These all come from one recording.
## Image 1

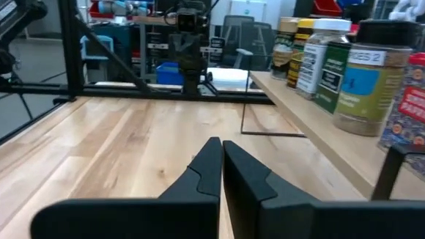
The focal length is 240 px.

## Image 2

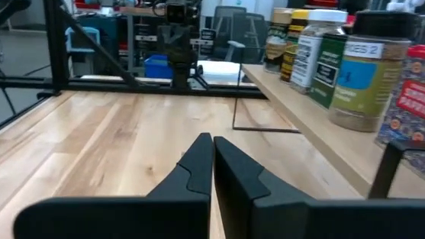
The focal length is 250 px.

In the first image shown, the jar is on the right.
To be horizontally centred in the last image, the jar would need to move left.
